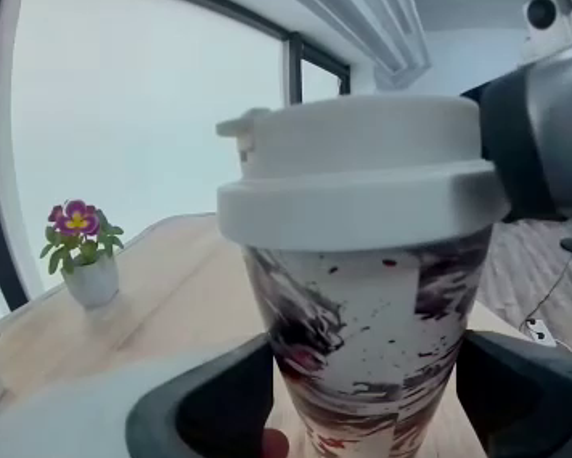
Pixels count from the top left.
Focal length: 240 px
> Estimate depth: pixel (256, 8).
Its depth is about 1.171 meters.
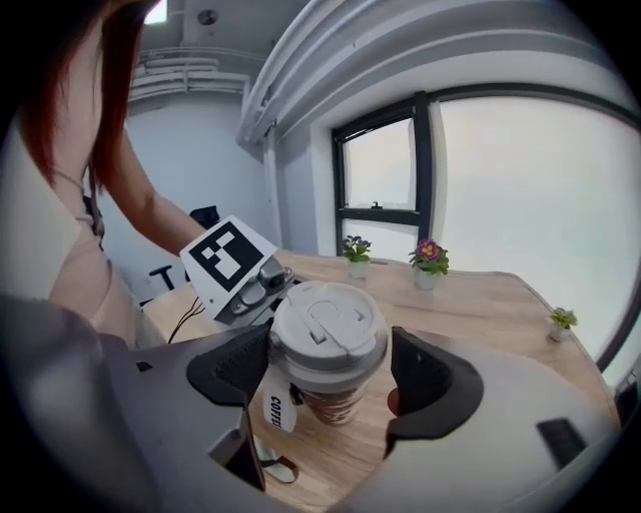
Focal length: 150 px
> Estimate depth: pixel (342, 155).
Its depth is about 1.370 meters.
